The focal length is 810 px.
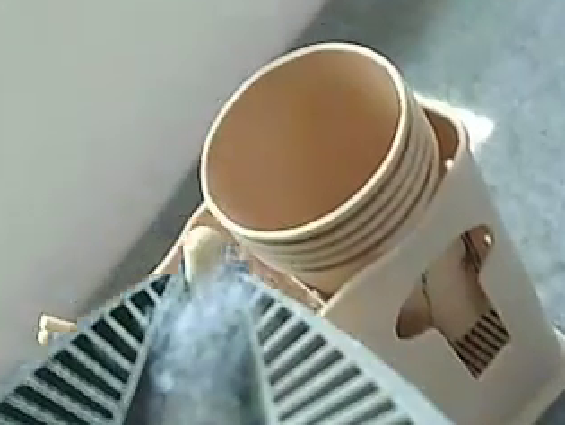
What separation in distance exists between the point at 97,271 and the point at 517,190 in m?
0.28

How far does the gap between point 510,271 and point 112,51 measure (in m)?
0.30

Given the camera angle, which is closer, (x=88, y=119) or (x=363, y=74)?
(x=363, y=74)

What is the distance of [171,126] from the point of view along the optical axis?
55.6 centimetres

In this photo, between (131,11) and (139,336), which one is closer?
(139,336)

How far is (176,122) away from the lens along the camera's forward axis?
55.9 cm

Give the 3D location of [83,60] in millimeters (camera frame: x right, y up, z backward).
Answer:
(-124, 95, -493)

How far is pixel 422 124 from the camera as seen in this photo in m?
0.26

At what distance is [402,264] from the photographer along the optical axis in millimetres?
262

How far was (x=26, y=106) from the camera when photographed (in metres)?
0.48

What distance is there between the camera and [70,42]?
0.48 meters

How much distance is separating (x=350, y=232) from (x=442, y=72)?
296mm

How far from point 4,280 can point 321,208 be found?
27.4 centimetres

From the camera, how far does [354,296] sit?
25.5 centimetres

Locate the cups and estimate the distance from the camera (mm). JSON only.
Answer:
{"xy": [320, 162], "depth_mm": 311}

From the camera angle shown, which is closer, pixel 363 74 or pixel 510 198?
pixel 363 74

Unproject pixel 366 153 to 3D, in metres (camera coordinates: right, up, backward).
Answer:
(0.032, 0.023, -0.311)

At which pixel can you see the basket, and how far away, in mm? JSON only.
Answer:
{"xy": [483, 286], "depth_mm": 299}

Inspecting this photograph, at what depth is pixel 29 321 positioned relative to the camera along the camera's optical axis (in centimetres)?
53.2
